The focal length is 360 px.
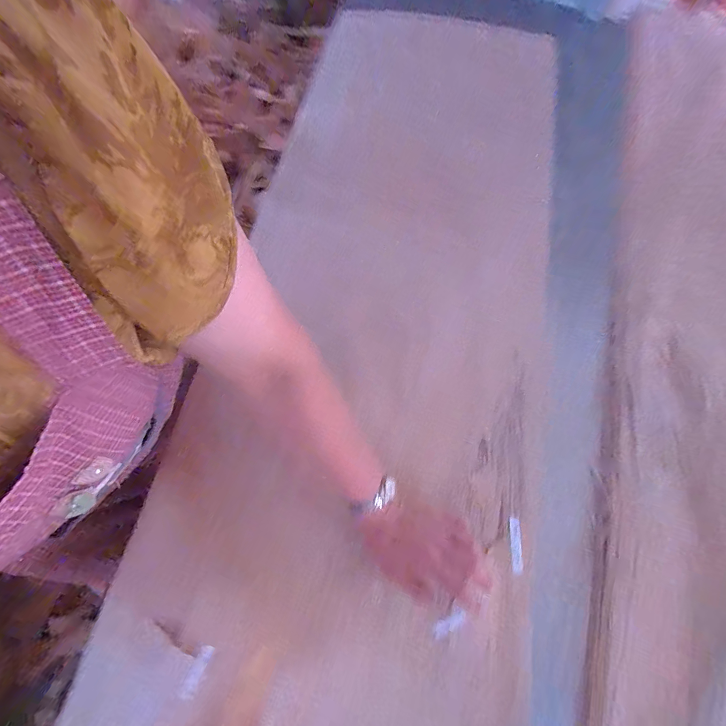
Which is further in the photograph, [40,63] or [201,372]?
[201,372]

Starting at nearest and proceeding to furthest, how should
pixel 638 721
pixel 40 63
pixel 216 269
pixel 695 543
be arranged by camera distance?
1. pixel 40 63
2. pixel 216 269
3. pixel 638 721
4. pixel 695 543

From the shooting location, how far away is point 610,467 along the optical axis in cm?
49.4

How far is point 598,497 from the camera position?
48.8cm

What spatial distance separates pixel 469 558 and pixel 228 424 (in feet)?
1.168

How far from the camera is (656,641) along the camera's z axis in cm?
43.7

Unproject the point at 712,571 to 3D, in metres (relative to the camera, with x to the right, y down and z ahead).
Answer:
(0.439, 0.261, 0.453)

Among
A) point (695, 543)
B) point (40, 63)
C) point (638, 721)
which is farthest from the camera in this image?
point (695, 543)

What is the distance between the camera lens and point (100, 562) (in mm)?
453

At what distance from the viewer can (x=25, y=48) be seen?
0.112 meters

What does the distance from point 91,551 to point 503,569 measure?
1.722ft

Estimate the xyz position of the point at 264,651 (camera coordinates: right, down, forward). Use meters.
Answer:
(-0.119, 0.347, 0.434)

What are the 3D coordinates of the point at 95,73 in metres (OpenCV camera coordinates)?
(-0.094, -0.101, 0.126)

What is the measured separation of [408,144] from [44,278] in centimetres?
40.3

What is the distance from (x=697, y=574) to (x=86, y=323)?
2.232ft

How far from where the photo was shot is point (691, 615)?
0.440 metres

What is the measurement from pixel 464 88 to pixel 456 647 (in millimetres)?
594

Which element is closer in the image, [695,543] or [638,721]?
[638,721]

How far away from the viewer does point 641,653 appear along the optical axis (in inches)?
17.18

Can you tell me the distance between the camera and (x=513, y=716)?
42.7cm

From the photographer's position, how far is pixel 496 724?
423 millimetres

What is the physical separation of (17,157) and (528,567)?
0.592m
